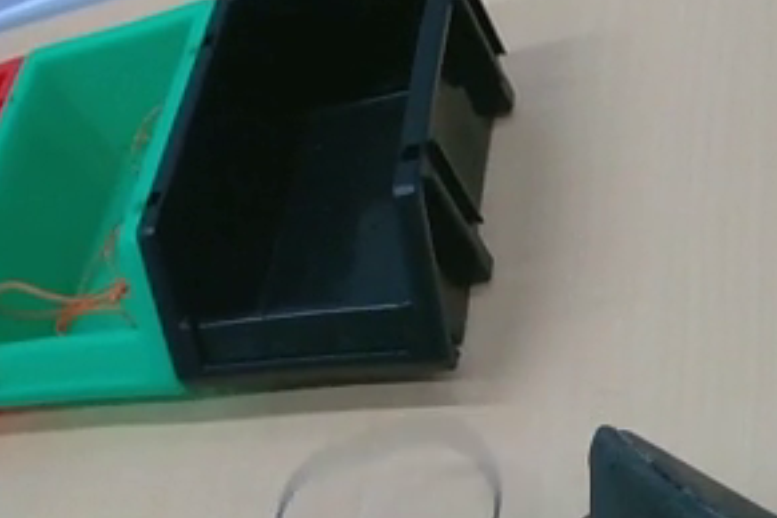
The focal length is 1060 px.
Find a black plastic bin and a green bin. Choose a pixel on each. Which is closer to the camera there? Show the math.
Black plastic bin: at (316, 252), depth ~ 47.2 cm
Green bin: at (54, 201), depth ~ 53.6 cm
Depths: 47.2 < 53.6
Closer to the camera: black plastic bin
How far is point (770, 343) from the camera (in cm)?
35.2
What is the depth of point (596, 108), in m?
0.444
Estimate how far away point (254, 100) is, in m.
0.486
